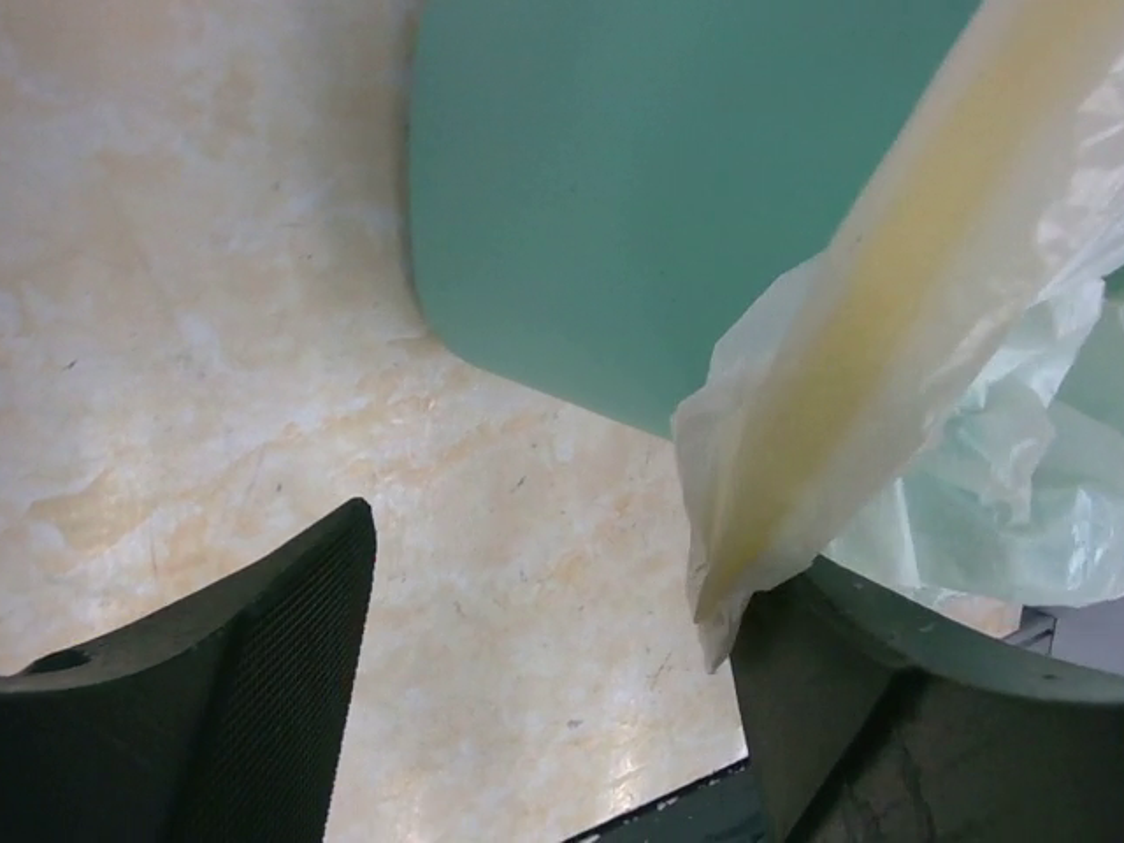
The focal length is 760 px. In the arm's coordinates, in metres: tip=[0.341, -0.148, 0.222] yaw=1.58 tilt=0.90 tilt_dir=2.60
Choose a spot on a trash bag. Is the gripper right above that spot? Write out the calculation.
Trash bag: at (1015, 487)
Where the gripper would land: (279, 409)
Gap right in the image: about 0.084 m
Gap up in the image: about 0.005 m (as if seen from straight overhead; perspective puts the point's pixel below the landing spot)
Image right, in the arm's axes = (cos(yaw), sin(yaw)) = (cos(1.58), sin(1.58)) = (-0.009, 1.000)
Image up, in the arm's axes = (-sin(yaw), cos(yaw)) = (-1.000, -0.009)
Move = gap right * image right + gap up * image up = 0.084 * (-0.009, 1.000) + 0.005 * (-1.000, -0.009) = (-0.006, 0.084) m
Goal = tip + move = (0.341, -0.148) + (-0.006, 0.084) = (0.335, -0.064) m
Distance to move = sqrt((-0.006)^2 + 0.084^2) = 0.084 m
Lined up (within 0.02 m)? 0.084 >= 0.02, so no
